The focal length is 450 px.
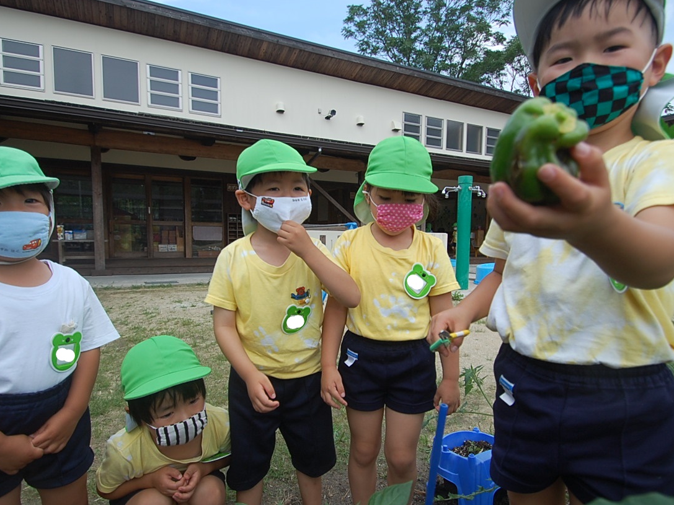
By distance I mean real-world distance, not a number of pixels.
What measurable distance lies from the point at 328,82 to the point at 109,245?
24.3ft

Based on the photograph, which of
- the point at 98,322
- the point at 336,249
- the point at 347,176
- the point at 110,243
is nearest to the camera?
the point at 98,322

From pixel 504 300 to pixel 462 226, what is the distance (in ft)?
22.7

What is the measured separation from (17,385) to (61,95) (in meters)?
10.6

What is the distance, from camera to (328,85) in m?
13.0

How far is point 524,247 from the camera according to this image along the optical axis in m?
1.07

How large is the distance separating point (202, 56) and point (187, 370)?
11.4m

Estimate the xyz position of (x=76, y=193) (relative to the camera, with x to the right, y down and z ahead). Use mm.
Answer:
(-6234, -1392, 10807)

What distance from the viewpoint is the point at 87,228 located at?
36.3 ft

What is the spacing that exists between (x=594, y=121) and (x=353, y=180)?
13.2 m

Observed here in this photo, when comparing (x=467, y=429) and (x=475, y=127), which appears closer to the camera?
(x=467, y=429)

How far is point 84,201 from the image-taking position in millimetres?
10915

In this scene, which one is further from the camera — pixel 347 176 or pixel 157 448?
pixel 347 176

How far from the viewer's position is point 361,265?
71.4 inches

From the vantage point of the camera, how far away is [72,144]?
9404 millimetres

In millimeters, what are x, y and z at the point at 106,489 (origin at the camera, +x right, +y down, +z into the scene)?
(-852, 880, 1617)

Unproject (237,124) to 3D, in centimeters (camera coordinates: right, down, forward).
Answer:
(-259, -329, 1176)

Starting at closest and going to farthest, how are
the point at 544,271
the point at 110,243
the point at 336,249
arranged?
the point at 544,271 < the point at 336,249 < the point at 110,243

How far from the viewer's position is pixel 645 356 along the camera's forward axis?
0.91m

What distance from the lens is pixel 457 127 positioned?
1545 centimetres

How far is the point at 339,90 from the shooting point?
519 inches

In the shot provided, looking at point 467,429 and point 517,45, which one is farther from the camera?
point 517,45

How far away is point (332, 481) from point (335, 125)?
11.9m
